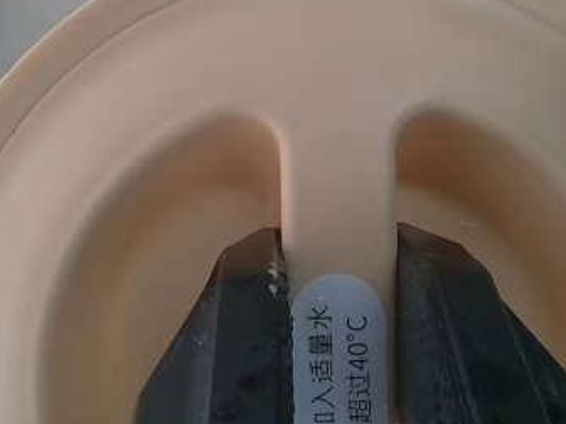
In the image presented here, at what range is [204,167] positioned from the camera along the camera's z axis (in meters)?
0.105

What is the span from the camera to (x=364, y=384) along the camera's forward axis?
0.284 ft

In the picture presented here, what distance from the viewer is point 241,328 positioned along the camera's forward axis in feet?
0.236

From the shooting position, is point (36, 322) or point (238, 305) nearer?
point (238, 305)

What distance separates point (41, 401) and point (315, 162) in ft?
0.173

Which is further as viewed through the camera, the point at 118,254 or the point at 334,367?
the point at 118,254

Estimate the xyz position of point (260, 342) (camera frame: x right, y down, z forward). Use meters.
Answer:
(-0.003, 0.014, 0.070)

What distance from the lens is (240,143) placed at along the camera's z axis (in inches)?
3.97

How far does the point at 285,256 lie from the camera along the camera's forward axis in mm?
91

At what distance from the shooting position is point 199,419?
0.204 ft

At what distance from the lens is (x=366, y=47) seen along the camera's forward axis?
9.6cm

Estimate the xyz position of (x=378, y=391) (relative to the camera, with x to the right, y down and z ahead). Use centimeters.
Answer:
(1.2, 2.3, 8.7)

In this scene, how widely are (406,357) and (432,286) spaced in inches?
0.41

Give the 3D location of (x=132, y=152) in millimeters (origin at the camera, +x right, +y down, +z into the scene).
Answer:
(-22, -9, 97)

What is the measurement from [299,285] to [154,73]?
0.038 metres

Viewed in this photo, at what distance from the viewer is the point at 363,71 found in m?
0.096

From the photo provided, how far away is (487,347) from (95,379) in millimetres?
64

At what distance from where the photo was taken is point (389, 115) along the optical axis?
0.094m

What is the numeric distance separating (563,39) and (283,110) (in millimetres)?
43

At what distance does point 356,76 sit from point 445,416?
0.049 metres
